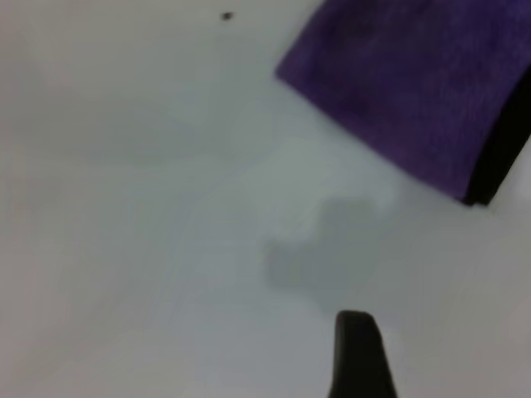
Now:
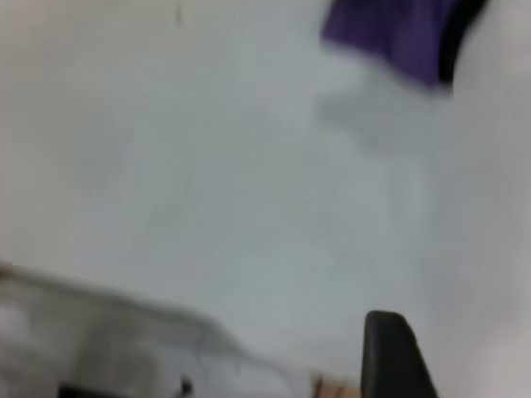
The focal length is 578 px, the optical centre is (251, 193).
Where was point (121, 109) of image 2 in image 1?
[80, 130]
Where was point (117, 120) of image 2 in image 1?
[68, 144]
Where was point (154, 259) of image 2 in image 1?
[48, 366]
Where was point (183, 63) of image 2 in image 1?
[196, 95]
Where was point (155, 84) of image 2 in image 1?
[144, 111]
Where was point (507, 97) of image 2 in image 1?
out of view
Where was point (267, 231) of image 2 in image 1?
[234, 379]
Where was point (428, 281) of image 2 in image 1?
out of view
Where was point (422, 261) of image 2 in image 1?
out of view
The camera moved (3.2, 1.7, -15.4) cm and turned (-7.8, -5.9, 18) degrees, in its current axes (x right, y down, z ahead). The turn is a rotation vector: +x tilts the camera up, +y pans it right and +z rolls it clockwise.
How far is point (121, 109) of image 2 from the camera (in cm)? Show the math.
In image 1: (80, 130)
Lens distortion: small
With the camera's turn undone = (80, 130) rotated by (7.8, 5.9, -18) degrees = (117, 100)
Disparity in y = 100 - 109 = -9 px, too small to triangulate
Depth by eye ≈ 44.6 cm
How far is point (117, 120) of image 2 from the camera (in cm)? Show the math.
In image 1: (68, 144)
Lens distortion: small
With the camera's turn undone = (68, 144) rotated by (7.8, 5.9, -18) degrees = (111, 117)
Disparity in x = 111 - 117 = -6 px, too small to triangulate
Depth by eye ≈ 44.9 cm
